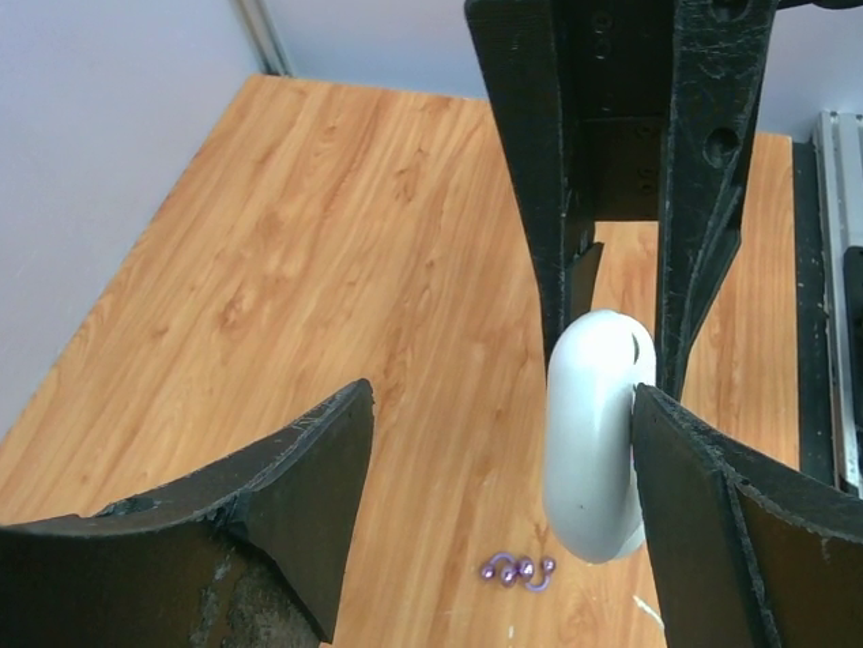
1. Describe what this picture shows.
A black gripper is at a smooth, rounded white object above a wood-grain surface, where small purple curved pieces with ball ends are lying.
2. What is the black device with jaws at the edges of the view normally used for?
It is a gripper, used for grasping and holding objects.
3. State whether the point at pixel (595, 437) appears left or right of the gripper. Answer in a sentence.
To reach the point at pixel (595, 437), the hand has to go right.
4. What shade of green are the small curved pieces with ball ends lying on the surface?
They are not green; they are a shiny purple.
